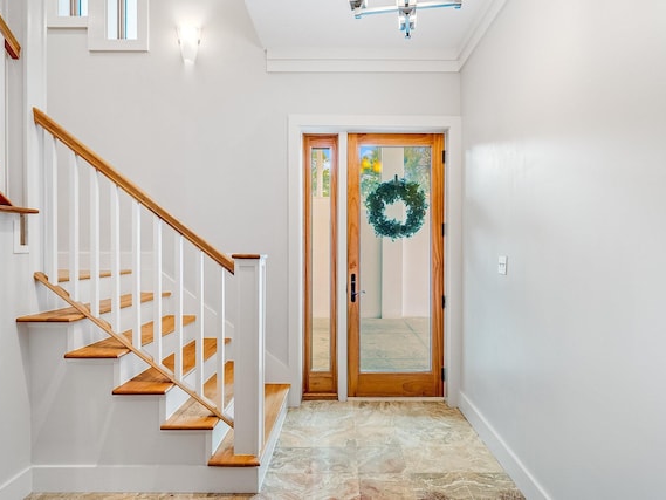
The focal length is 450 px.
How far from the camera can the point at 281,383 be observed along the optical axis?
3517 millimetres

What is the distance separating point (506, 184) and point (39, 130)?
2.56 m

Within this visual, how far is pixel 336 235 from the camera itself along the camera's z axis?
12.0 ft

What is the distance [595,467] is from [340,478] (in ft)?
4.25

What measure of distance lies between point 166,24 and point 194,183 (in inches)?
49.3

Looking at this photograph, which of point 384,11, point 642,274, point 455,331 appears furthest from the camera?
point 455,331

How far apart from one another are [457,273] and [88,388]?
99.4 inches

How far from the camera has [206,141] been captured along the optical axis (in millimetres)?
3544

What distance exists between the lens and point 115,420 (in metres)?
2.34

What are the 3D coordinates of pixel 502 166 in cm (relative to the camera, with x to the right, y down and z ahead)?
(98, -48, 258)

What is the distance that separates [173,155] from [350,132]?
139cm

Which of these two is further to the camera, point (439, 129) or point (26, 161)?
point (439, 129)

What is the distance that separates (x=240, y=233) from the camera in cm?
354

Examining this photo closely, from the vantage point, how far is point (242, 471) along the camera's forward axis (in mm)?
2303

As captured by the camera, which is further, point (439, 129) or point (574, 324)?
point (439, 129)

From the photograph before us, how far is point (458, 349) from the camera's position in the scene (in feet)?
11.4

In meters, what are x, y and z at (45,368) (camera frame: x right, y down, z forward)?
(-1.45, 0.60, 2.34)

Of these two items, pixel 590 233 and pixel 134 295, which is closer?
pixel 590 233

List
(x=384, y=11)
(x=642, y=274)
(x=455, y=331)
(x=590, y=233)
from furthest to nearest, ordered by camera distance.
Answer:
(x=455, y=331), (x=384, y=11), (x=590, y=233), (x=642, y=274)

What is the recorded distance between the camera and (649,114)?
1.35m

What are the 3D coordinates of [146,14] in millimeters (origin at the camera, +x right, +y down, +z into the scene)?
(-1433, -1816, 3542)

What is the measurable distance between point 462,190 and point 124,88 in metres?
2.73

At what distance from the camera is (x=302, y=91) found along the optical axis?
138 inches
